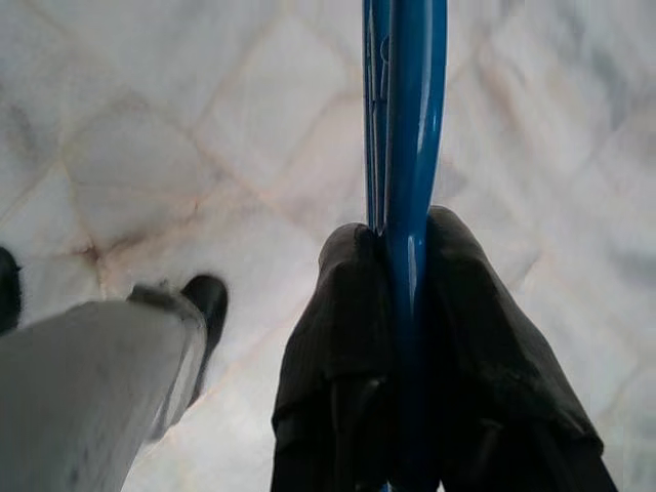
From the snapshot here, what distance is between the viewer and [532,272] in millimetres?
728

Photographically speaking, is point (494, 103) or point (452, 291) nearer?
point (452, 291)

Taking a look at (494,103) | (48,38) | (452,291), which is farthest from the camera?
(494,103)

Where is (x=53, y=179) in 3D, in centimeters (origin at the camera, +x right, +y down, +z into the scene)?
(-39.2, -8.3, 58.0)

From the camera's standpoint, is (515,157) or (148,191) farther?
(515,157)

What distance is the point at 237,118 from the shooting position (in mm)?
629

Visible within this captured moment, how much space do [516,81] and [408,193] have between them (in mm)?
780

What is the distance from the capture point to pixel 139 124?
60.4 cm

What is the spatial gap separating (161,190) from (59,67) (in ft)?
0.730

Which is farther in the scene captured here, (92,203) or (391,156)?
(92,203)

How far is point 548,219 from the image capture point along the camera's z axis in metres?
0.739

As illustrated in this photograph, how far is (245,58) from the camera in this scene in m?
0.636

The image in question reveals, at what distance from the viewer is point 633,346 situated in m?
0.788

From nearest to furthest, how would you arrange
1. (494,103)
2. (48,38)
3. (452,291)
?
1. (452,291)
2. (48,38)
3. (494,103)

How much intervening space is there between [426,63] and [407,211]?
22mm

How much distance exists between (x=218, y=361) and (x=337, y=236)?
58.3cm

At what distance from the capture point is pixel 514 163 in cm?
72.1

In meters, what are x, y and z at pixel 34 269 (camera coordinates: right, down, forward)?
(-0.414, 0.042, 0.572)

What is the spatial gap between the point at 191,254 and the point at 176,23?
348 mm

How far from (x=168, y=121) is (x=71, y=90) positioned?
139mm

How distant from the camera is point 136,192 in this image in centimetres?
59.9

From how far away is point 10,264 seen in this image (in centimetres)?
56.8

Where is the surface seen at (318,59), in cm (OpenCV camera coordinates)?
(-2.1, -28.3, 65.5)
